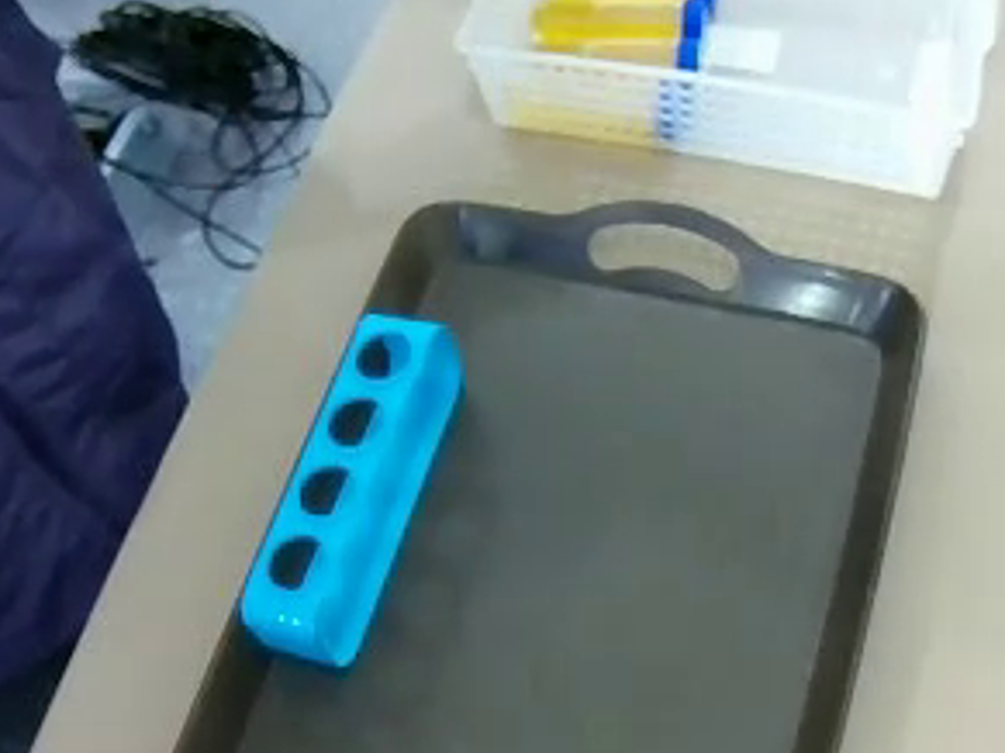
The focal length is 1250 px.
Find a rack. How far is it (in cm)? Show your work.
Position in the image: (350, 492)
Edge pixels: (287, 654), (425, 318)
Apparent size = sqrt((425 - 287)**2 + (654 - 318)**2) = 363 px
Physical size ~ 17.5 cm
Distance from the camera = focal length * physical size / apparent size = 1250 * 17.5 / 363 = 60.3 cm
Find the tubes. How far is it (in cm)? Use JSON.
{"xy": [630, 25], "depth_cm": 71.9}
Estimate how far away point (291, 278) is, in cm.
71.7
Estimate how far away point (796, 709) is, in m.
0.547
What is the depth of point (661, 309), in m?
0.655
